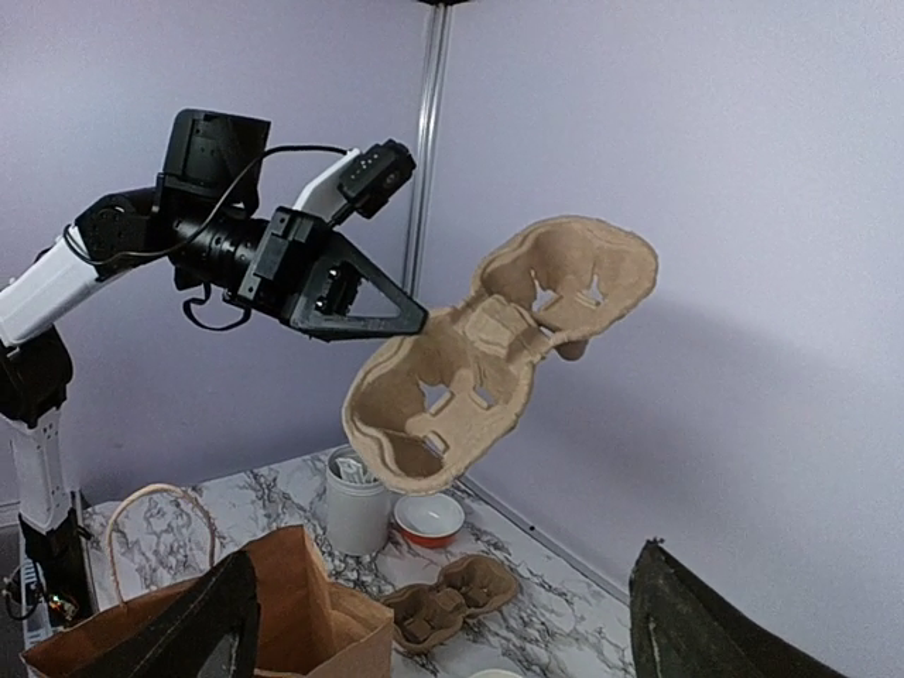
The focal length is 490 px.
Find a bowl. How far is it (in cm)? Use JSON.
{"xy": [431, 521], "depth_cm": 80.1}
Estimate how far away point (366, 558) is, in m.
0.728
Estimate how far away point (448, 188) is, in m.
0.951
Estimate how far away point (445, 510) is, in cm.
80.8
